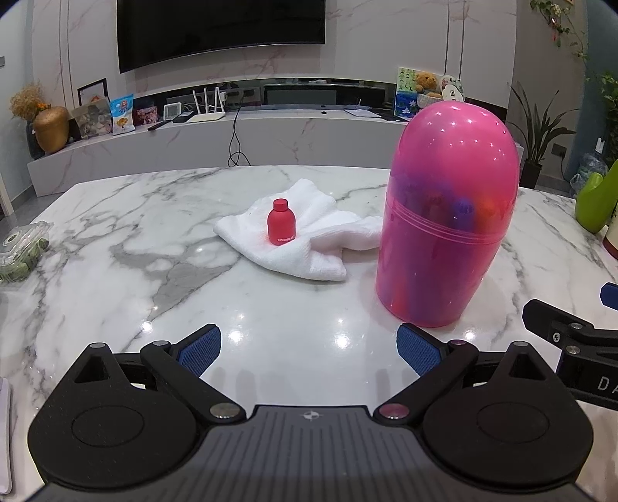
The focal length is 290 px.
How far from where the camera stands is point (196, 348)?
0.107 m

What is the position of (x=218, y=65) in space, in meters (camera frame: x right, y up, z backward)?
(-0.518, 1.083, -1.294)

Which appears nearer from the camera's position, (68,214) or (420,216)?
(420,216)

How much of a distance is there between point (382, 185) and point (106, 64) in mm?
1982

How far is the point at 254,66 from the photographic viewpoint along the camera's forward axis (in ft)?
4.316

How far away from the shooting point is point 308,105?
148.9 centimetres

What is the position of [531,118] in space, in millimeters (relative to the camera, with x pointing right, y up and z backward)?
(1367, 867, -1228)

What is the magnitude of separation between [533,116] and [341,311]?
1.935 meters

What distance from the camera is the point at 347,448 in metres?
0.048

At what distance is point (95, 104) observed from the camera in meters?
1.306

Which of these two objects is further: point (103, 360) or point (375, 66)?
point (375, 66)

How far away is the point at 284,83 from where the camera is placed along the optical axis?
140.3 cm

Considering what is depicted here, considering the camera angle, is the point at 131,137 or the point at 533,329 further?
the point at 131,137

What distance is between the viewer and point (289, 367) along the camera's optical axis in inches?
7.00

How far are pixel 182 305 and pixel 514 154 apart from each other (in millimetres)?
260

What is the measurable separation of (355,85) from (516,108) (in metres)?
1.074

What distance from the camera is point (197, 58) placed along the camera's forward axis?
4.118ft

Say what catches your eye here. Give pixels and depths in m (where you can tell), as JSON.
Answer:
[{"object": "white cloth", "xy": [309, 239], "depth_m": 0.237}, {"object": "clear plastic box", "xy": [23, 247]}, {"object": "small red bottle", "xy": [281, 227], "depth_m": 0.258}, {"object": "marble table", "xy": [116, 251], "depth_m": 0.272}, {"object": "tall pink capsule-shaped container", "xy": [444, 216], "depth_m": 0.147}]
